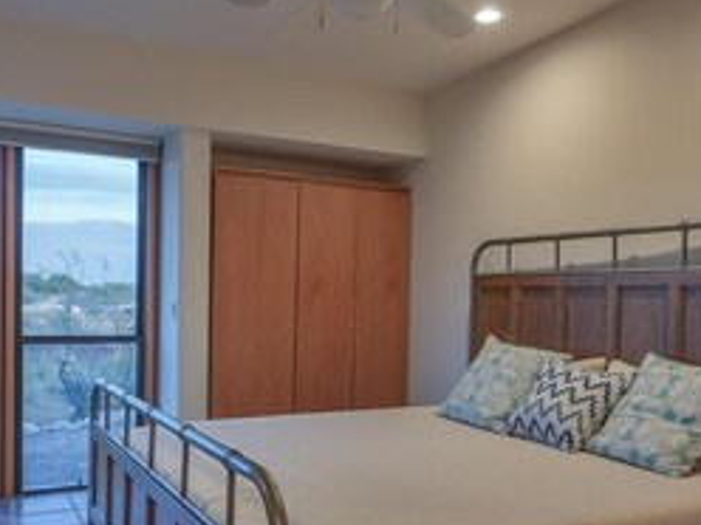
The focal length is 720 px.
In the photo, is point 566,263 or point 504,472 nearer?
point 504,472

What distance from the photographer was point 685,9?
10.9 ft

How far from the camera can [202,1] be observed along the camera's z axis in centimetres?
354

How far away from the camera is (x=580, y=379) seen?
119 inches

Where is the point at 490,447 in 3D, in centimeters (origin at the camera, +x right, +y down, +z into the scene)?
(58, 78, 293)

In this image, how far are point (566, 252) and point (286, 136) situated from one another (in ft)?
5.97

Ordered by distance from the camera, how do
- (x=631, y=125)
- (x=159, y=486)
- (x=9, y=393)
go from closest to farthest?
1. (x=159, y=486)
2. (x=631, y=125)
3. (x=9, y=393)

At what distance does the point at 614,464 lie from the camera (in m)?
2.64

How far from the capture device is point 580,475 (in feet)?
8.08

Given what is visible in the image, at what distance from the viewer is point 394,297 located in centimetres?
498

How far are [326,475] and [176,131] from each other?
102 inches

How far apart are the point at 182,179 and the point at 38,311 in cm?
128

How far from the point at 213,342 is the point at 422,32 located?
2.13 meters

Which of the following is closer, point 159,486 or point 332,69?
point 159,486

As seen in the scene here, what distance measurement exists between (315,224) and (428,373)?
1.27 metres

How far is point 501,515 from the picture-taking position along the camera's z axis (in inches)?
78.2

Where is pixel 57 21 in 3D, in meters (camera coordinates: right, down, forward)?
(-1.52, -1.23, 3.80)

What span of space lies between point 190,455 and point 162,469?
17cm

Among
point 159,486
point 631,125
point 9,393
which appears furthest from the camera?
point 9,393

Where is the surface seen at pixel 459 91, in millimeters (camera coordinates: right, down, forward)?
(696, -1081, 4766)

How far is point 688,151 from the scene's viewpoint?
3263 millimetres

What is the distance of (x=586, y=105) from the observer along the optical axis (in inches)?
149
